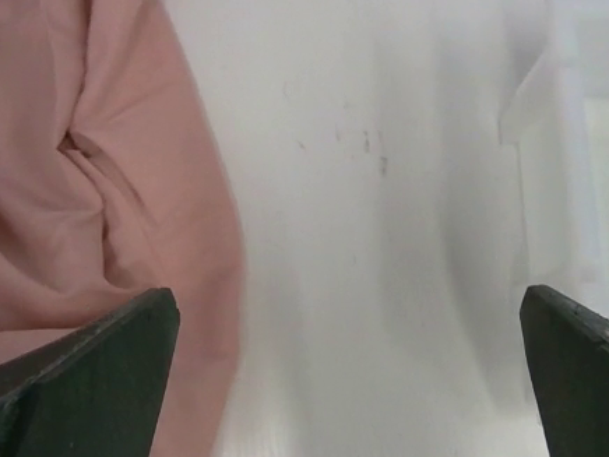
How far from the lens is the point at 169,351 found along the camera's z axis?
147 mm

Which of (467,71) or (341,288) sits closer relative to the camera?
(341,288)

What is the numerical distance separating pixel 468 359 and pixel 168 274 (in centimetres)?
14.6

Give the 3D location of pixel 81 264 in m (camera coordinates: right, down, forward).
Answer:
(-0.092, 0.015, 0.258)

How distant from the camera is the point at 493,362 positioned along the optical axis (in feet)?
0.93

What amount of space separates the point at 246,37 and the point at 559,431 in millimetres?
269

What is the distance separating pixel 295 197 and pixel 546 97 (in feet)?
0.42

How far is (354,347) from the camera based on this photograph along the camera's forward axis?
0.935ft

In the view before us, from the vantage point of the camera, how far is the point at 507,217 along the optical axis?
0.988ft

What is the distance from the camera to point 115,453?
11.4 centimetres

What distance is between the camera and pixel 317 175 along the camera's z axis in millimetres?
308

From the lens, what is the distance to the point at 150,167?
0.925 ft

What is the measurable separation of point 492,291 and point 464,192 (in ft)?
0.17

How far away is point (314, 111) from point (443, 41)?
0.08 metres

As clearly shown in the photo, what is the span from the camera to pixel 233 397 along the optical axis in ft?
0.92

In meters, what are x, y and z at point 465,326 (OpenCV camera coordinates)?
(0.078, 0.047, 0.287)

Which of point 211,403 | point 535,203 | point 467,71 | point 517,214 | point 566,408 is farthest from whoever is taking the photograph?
point 467,71

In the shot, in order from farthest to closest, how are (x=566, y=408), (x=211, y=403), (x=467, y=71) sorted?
1. (x=467, y=71)
2. (x=211, y=403)
3. (x=566, y=408)

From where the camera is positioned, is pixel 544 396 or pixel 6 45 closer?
pixel 544 396

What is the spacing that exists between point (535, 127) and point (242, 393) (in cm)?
18.1

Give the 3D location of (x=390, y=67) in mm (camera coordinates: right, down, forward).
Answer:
(47, -87, 324)

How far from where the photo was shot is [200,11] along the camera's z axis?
0.33 metres

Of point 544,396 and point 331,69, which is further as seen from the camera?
point 331,69
